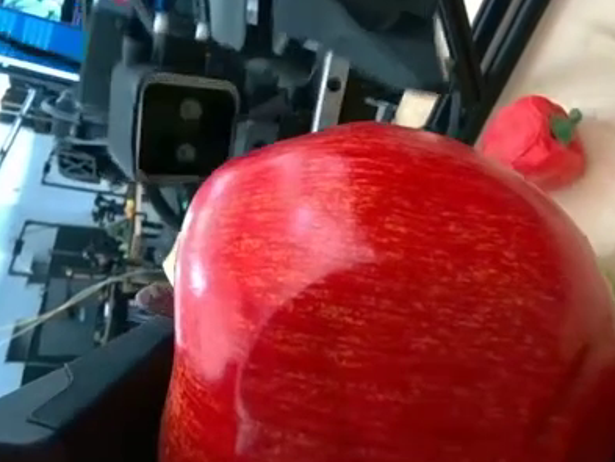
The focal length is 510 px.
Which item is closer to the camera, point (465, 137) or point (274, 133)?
point (274, 133)

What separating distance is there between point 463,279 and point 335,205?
0.064 ft

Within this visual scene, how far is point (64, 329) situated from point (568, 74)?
4499 millimetres

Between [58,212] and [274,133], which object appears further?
[58,212]

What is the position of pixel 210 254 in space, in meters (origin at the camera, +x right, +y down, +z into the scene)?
(-0.014, 0.003, 0.072)

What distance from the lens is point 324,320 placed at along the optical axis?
2.48 inches

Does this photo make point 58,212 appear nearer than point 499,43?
No

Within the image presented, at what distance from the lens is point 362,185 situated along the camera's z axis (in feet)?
0.228

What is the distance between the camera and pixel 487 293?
0.211 feet

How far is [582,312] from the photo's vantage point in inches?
2.65

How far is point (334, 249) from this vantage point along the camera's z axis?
6.5 cm

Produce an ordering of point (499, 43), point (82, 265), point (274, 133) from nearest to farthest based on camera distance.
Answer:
point (274, 133), point (499, 43), point (82, 265)

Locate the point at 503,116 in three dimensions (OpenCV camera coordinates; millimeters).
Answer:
(160, -93, 409)

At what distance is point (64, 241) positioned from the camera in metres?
4.494

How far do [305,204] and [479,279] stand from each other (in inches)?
0.99

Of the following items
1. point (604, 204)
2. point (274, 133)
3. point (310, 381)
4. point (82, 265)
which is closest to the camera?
point (310, 381)

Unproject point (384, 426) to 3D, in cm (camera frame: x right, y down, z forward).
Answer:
(1.0, 2.4, 6.2)

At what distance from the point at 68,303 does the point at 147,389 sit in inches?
178.99

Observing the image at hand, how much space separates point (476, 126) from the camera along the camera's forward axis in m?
0.514

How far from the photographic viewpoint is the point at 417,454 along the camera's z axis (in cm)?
6.2

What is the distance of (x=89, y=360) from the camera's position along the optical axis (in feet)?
0.256

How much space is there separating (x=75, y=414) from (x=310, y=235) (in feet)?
0.121

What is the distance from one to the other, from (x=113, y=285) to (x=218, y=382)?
4425 mm
